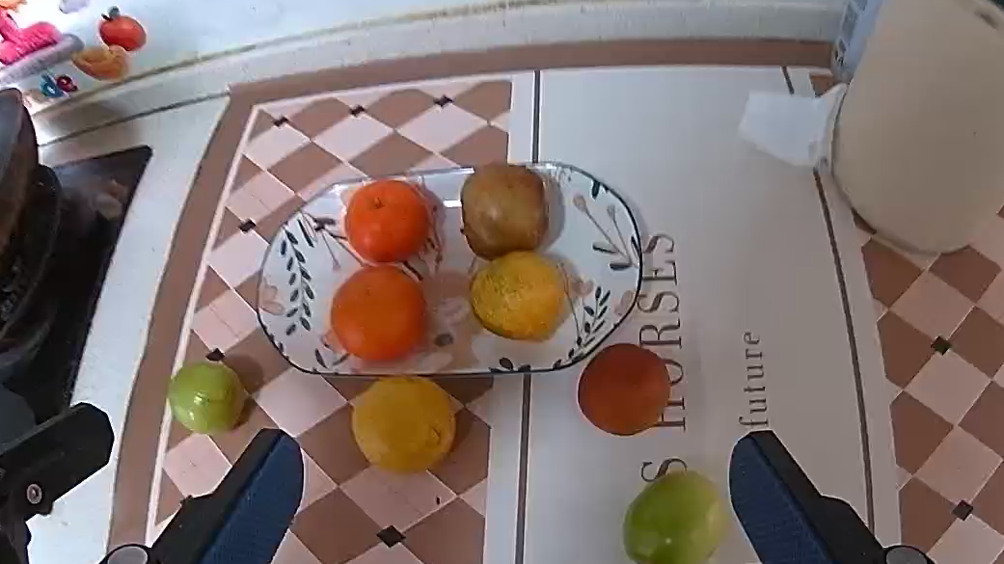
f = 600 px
For my lab report, what is the width of the dark orange at 381,304? -> About 6.1 cm.
Camera-to-patterned plate at 595,239 range? -> About 41.4 cm.
From the camera, how far is the dark orange at 381,304? -> About 36.6 cm.
